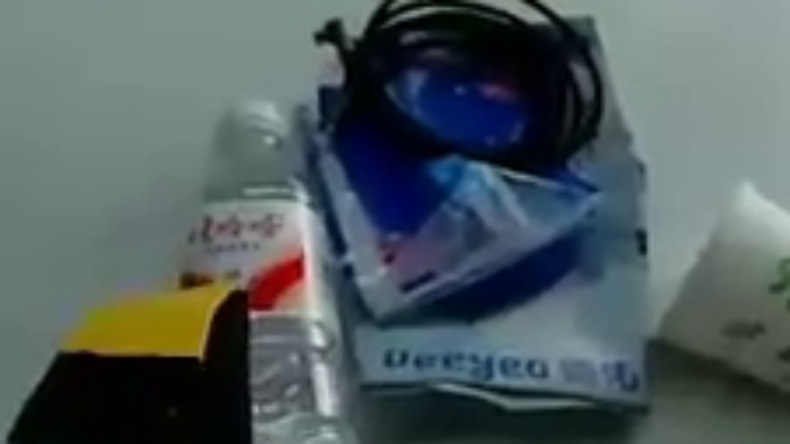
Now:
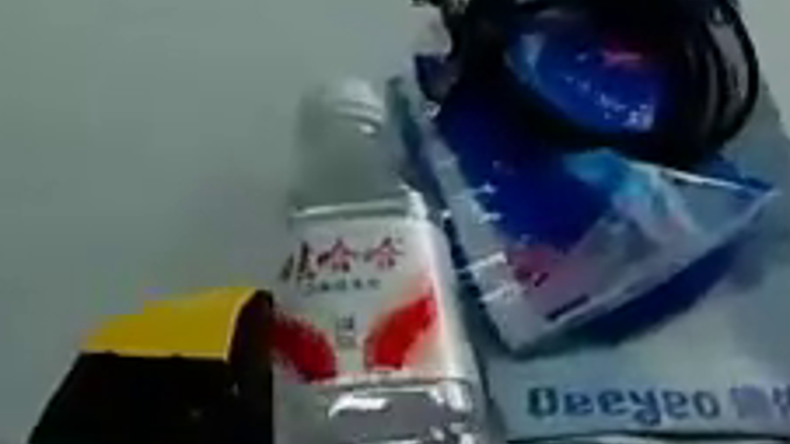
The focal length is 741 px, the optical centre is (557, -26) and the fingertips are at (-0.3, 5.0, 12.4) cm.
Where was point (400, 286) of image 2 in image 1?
[277, 249]
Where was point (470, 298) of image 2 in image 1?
[344, 276]
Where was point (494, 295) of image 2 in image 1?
[367, 277]
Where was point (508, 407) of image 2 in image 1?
[366, 360]
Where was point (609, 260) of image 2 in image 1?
[453, 244]
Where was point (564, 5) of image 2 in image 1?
[445, 46]
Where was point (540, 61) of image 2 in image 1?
[421, 92]
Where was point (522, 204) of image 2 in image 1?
[393, 203]
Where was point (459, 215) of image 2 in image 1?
[342, 211]
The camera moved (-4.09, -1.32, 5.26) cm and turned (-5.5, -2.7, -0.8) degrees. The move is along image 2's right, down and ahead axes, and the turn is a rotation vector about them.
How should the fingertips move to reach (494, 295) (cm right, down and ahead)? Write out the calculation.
Match in image 1: (367, 277)
Lens distortion: large, but it mostly cancels out here
Without the rotation = (367, 277) rotated by (5.5, 2.7, 0.8) degrees = (406, 192)
Parallax in y = 192 - 295 = -103 px
Pixels from centre = 192 - (-26) = 218 px
Depth = (focal length × move down - pixels from centre × move ahead) / parallax = (741 × (-1.32) - 218 × 5.26) / (-103) = (-978.12 - 1146.68) / (-103) = -2124.8 / (-103) = 20.6 cm
Right of the camera ≈ -1.9 cm
Down from the camera ≈ 9.6 cm
From the fingertips = (right, down, depth) - fingertips = (-1.9, 9.6, 20.6) - (-0.3, 5.0, 12.4) = (-1.6, 4.6, 8.2) cm
Is that point where the fingertips would close? no
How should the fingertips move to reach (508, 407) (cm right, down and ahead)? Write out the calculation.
Match in image 1: (366, 360)
Lens distortion: large, but it mostly cancels out here
Without the rotation = (366, 360) rotated by (5.5, 2.7, 0.8) degrees = (406, 268)
Parallax in y = 268 - 407 = -139 px
Pixels from centre = 268 - (-26) = 294 px
Depth = (focal length × move down - pixels from centre × move ahead) / parallax = (741 × (-1.32) - 294 × 5.26) / (-139) = (-978.12 - 1546.44) / (-139) = -2524.56 / (-139) = 18.2 cm
Right of the camera ≈ -1.4 cm
Down from the camera ≈ 12.1 cm
From the fingertips = (right, down, depth) - fingertips = (-1.4, 12.1, 18.2) - (-0.3, 5.0, 12.4) = (-1.1, 7.1, 5.8) cm
Is that point where the fingertips would close? no
